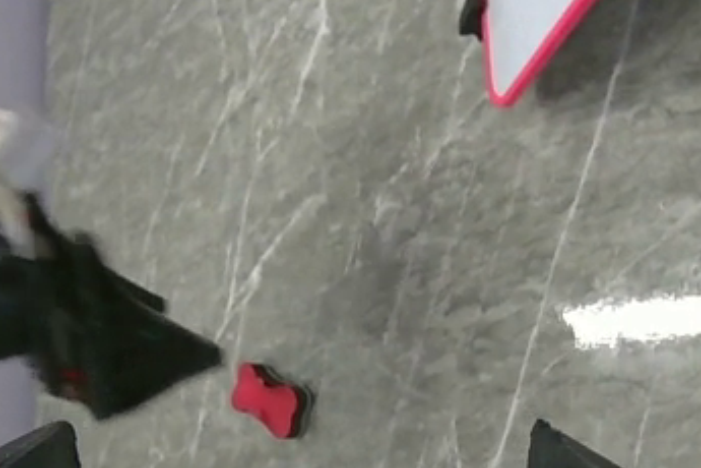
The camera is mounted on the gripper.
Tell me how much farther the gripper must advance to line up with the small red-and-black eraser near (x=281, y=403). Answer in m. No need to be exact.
It's 0.25 m.
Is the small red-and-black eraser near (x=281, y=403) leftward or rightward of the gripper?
left
